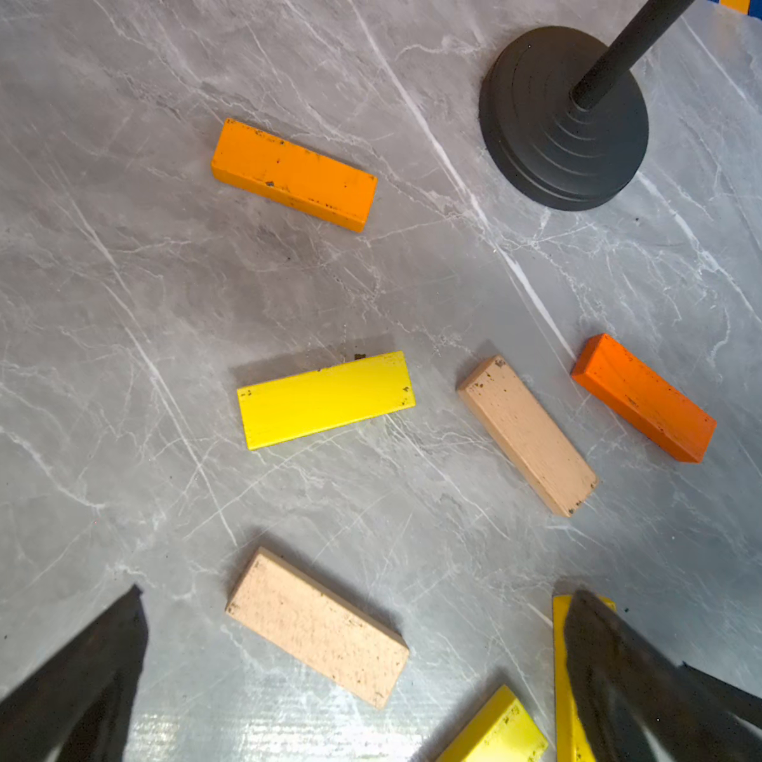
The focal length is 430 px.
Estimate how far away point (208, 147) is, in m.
0.241
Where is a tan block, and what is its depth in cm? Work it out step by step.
Pixel: (317, 627)
Opposite edges: (240, 578), (398, 678)
Apparent span = √((398 - 240)² + (678 - 578)²) = 187 px
Physical span ≈ 8.9 cm
Depth = focal length × physical span / apparent span = 430 × 8.9 / 187 = 20.5 cm
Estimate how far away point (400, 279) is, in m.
0.251
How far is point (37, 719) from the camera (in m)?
0.061
